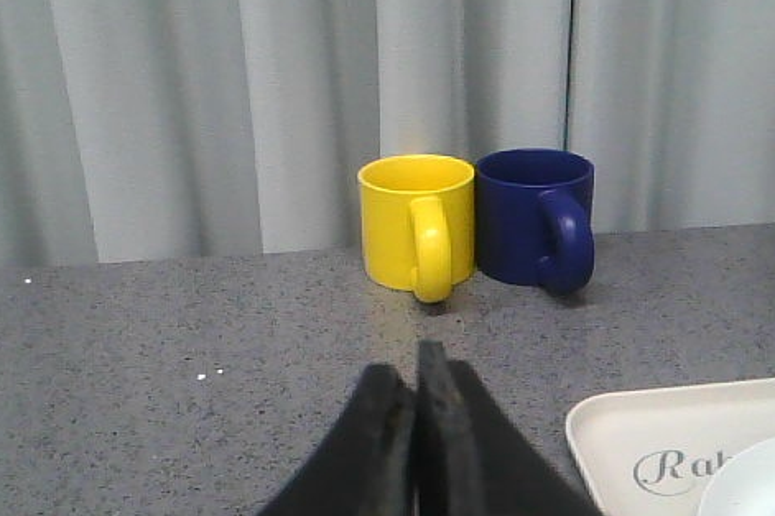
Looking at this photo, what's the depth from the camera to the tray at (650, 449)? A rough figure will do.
42 centimeters

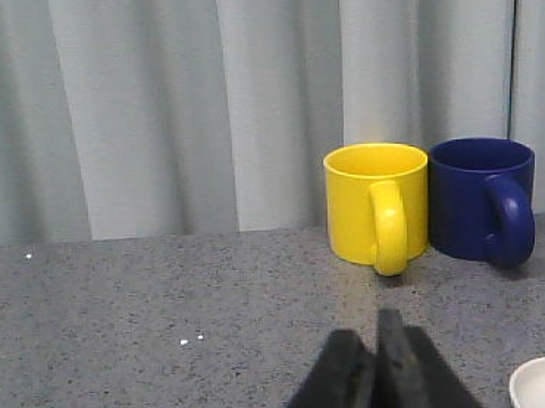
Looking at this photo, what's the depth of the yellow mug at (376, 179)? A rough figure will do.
57 centimeters

